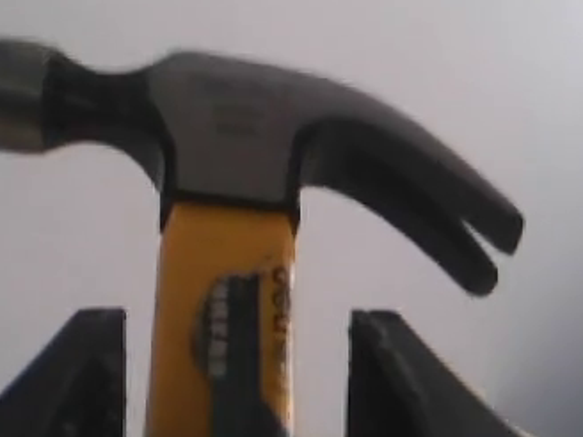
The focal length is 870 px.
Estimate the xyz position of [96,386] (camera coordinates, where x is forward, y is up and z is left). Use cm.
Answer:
(9.8, -1.8, 2.1)

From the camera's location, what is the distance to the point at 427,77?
0.745 meters

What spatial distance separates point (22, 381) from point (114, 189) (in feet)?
1.747

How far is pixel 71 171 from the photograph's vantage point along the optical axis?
59.1cm

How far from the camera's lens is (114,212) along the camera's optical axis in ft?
2.047

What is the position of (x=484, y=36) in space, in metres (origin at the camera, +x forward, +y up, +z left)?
(0.764, 0.159, -0.167)

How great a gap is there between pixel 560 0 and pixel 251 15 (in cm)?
32.9

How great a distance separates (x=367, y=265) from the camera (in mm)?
795

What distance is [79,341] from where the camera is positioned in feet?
0.338

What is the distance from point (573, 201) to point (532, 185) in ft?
0.234

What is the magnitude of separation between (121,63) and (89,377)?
0.507m

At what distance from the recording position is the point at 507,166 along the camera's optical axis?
84.6 centimetres

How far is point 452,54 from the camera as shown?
0.751m

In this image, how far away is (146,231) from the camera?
2.122ft

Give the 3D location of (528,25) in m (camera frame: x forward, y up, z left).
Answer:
(0.790, 0.173, -0.212)

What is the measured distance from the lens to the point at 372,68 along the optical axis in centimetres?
70.8

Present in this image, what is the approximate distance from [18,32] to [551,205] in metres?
0.582
